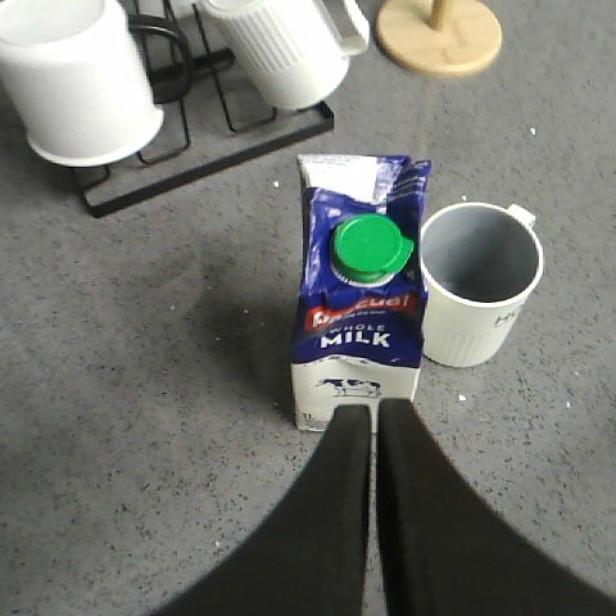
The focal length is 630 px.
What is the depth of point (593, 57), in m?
0.648
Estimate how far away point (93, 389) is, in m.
0.440
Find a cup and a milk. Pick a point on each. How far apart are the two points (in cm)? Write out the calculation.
Cup: at (479, 282), depth ≈ 48.2 cm
Milk: at (357, 308), depth ≈ 30.7 cm
Offset across the image ≈ 8.5 cm
Depth offset = 48.2 − 30.7 = 17.5 cm
Total distance = √(offset across the image² + depth offset²) = √(8.5² + 17.5²) = 19.5 cm
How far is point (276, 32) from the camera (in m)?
0.455
